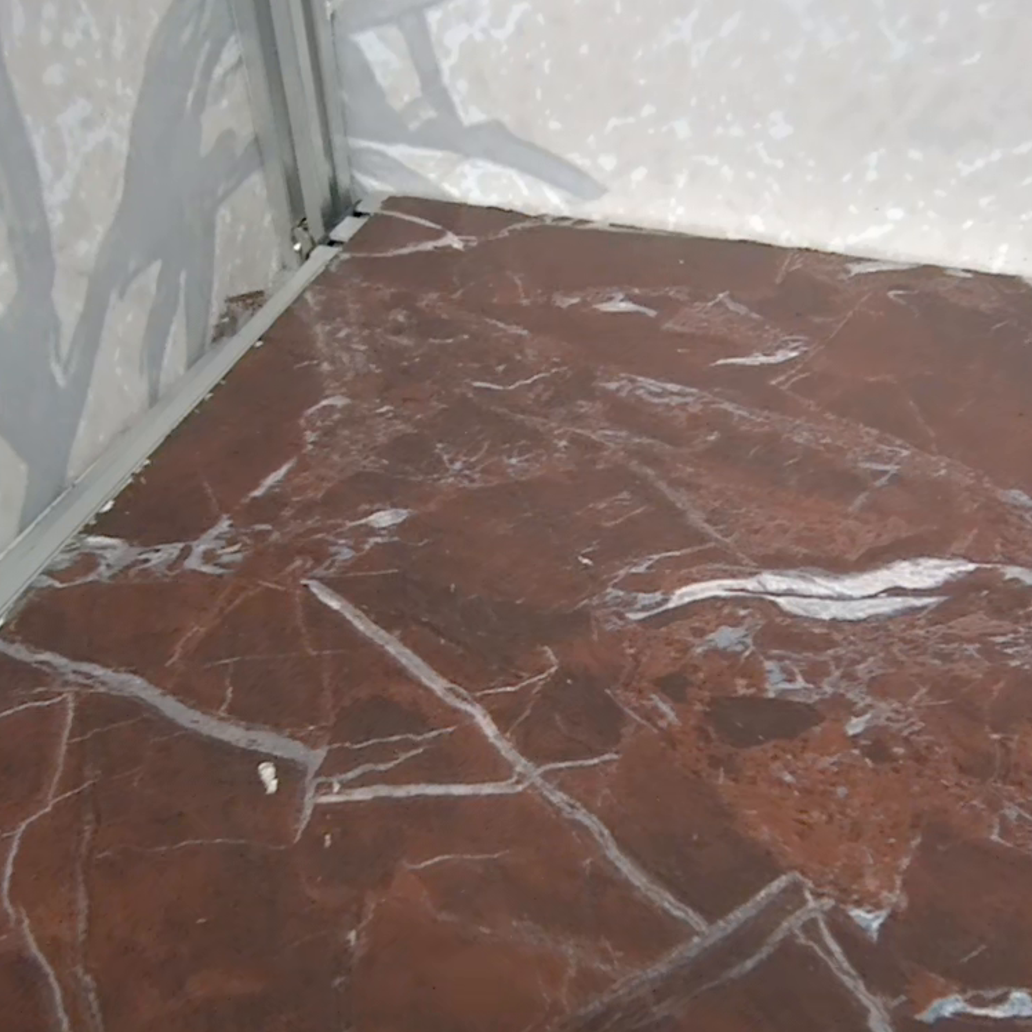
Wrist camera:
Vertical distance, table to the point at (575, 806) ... 0.0 cm
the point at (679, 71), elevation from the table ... 4.6 cm
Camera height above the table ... 18.6 cm
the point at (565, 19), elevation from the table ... 6.2 cm
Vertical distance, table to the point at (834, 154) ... 2.1 cm
